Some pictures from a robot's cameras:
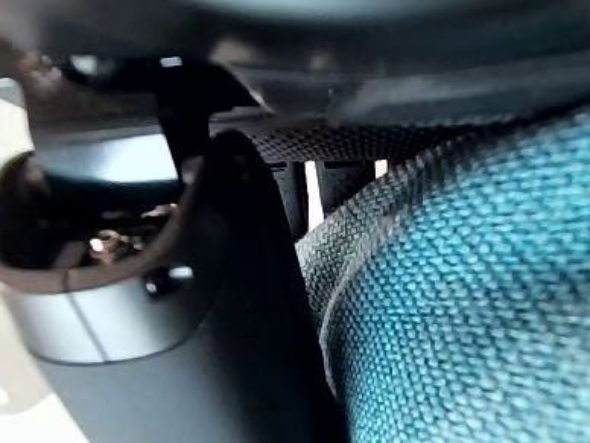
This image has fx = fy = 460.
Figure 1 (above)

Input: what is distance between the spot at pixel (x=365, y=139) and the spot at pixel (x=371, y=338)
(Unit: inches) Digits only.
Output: 1.3
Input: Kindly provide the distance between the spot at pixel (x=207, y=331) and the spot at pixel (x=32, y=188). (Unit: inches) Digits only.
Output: 1.3
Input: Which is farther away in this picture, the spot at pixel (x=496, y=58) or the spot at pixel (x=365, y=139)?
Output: spot at pixel (x=365, y=139)
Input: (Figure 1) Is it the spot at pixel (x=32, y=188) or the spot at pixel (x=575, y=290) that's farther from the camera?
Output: spot at pixel (x=32, y=188)
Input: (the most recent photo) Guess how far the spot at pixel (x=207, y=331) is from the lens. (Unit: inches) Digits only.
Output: 2.2
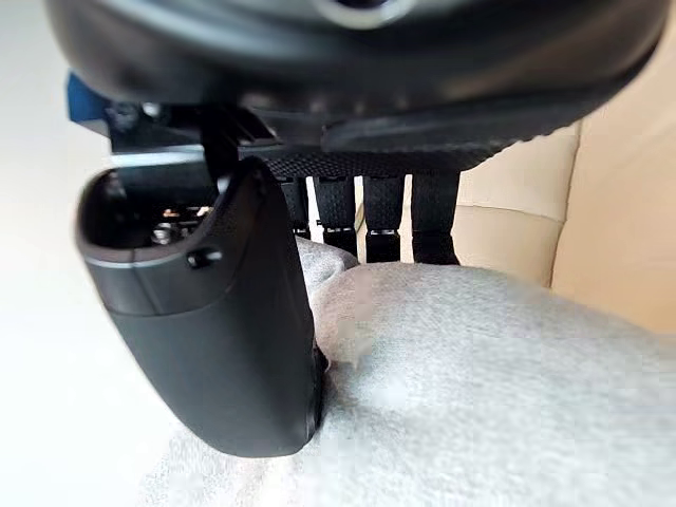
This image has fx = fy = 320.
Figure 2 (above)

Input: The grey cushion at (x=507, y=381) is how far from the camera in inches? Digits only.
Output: 3.1
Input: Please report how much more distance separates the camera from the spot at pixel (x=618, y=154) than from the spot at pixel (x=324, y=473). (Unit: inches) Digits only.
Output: 14.5
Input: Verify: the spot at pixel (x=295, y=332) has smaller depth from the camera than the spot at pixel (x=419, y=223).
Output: yes
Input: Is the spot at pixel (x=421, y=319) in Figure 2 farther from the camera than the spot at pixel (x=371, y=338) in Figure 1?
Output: yes
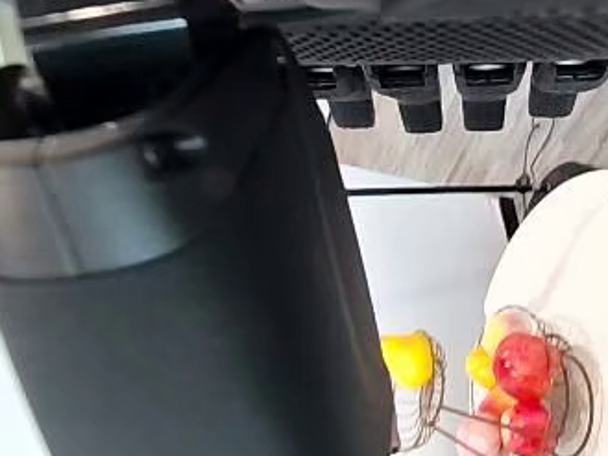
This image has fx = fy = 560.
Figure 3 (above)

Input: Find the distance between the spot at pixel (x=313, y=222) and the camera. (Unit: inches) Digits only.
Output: 2.5
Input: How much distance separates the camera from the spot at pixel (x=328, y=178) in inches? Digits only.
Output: 2.7
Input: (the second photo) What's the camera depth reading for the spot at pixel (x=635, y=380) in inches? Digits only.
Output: 2.8
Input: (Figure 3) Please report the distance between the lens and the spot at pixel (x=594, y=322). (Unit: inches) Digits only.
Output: 26.3
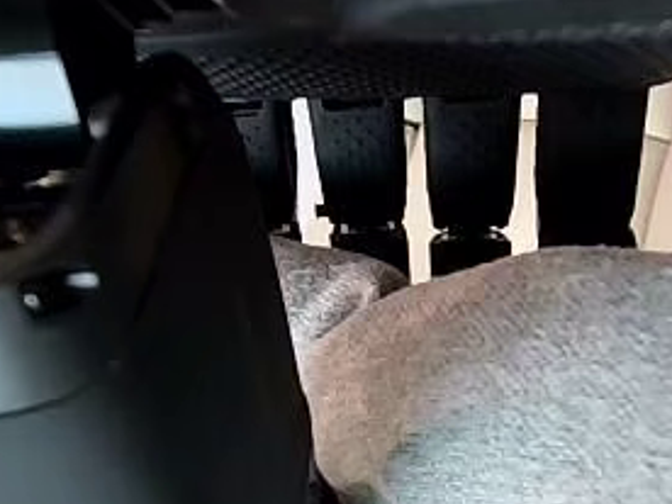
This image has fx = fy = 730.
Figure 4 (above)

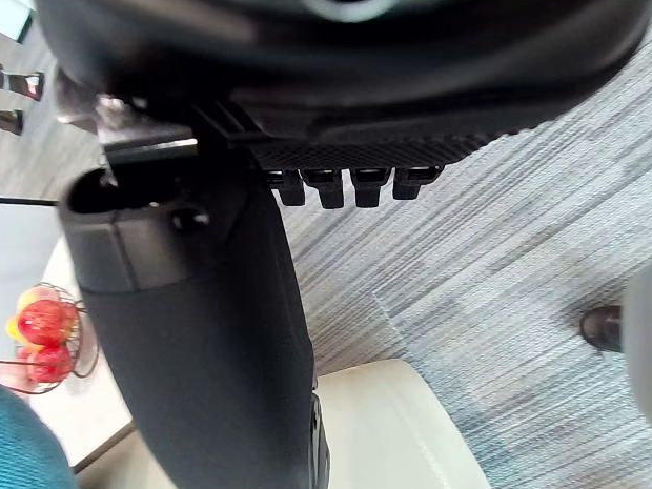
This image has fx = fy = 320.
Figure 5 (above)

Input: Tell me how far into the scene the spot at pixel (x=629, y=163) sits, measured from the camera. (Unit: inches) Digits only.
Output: 18.3
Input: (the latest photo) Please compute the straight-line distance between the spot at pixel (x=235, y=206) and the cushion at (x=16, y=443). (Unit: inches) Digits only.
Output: 7.6
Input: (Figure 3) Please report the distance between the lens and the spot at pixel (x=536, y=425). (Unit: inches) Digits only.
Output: 26.5
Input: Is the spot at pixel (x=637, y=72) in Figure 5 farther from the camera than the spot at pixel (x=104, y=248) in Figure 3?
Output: yes
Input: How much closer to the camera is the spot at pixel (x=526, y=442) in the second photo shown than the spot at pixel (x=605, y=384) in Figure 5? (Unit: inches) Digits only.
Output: 14.4
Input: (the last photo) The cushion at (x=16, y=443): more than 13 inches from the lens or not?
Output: no
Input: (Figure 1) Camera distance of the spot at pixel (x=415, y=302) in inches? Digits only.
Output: 2.5
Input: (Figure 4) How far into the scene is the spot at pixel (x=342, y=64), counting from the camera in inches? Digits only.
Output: 3.5
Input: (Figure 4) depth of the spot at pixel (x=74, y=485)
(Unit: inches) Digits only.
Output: 2.2
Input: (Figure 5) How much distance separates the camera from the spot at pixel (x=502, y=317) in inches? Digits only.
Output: 20.2
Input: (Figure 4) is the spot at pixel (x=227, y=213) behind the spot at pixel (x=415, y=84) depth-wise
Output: no
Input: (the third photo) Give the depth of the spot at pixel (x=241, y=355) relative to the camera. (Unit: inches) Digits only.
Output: 2.3
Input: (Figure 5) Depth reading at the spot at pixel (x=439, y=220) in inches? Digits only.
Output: 23.4
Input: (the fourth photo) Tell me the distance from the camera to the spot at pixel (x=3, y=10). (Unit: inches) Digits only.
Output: 2.2
